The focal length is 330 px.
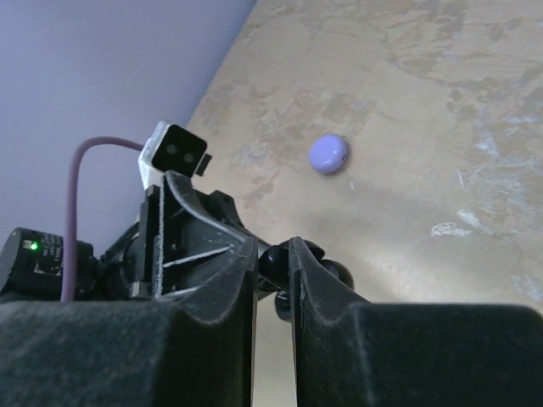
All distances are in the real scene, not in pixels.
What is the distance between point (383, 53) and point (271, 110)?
0.605 ft

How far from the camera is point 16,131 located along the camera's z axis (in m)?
0.55

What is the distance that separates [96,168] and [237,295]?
66.4 centimetres

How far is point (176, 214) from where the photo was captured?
236 mm

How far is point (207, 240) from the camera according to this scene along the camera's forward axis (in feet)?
0.72

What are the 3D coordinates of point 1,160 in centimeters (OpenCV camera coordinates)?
(-46.0, -7.9, 54.9)

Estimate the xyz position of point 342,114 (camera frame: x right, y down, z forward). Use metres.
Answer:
(0.085, -0.122, 0.432)

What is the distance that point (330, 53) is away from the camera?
48.4 centimetres

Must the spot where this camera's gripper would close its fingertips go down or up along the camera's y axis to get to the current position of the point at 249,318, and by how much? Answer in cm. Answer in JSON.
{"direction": "down", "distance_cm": 1.8}

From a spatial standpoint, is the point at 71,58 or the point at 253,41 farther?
the point at 253,41

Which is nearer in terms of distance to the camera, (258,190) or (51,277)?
(51,277)

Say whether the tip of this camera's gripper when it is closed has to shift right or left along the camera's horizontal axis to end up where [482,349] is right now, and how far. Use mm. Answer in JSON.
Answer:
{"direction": "right", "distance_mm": 21}

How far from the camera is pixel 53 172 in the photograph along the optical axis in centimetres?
60.2

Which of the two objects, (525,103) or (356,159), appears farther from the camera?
(356,159)

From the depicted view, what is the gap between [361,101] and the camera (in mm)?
421

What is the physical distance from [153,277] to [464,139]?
307mm

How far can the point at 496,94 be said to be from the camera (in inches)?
12.58

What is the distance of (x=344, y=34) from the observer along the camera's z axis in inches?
18.85

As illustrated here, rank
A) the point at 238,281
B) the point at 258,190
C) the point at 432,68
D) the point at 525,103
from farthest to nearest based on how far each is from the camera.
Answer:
1. the point at 258,190
2. the point at 432,68
3. the point at 525,103
4. the point at 238,281

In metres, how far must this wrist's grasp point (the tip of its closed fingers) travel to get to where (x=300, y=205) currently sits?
0.28

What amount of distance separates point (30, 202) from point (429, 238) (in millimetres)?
657

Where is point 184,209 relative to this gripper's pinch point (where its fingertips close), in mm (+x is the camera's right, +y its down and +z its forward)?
(-64, -15, 84)

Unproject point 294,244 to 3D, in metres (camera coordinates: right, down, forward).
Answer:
(0.007, 0.014, 0.131)

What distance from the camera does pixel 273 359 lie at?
0.38 m

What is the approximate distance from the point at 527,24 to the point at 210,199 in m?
0.35

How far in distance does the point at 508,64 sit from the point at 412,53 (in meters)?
0.11

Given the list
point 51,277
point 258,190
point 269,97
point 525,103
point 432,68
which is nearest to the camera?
point 51,277
